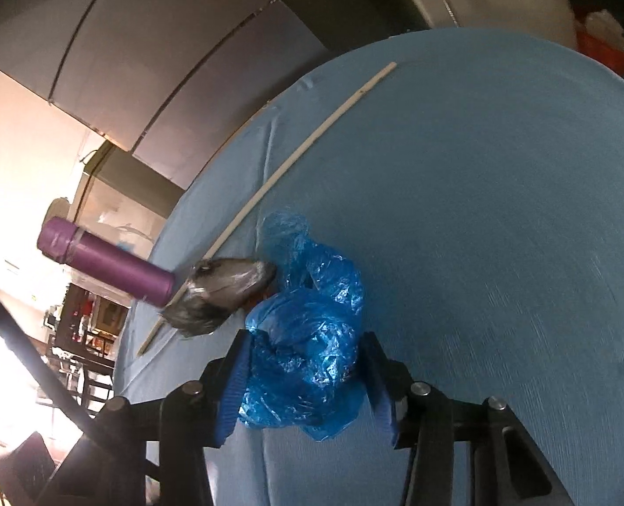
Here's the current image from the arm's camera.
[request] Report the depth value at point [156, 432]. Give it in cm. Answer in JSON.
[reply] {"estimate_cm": 5.9}
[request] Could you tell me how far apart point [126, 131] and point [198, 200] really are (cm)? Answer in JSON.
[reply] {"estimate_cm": 37.1}
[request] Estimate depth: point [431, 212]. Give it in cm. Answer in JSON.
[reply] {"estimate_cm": 16.6}
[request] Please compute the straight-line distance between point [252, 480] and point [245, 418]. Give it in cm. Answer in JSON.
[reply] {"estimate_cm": 11.3}
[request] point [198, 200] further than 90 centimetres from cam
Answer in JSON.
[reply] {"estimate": false}
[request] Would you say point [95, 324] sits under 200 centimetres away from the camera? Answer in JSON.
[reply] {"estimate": false}
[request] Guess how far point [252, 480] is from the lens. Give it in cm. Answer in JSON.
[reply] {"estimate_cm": 14.8}
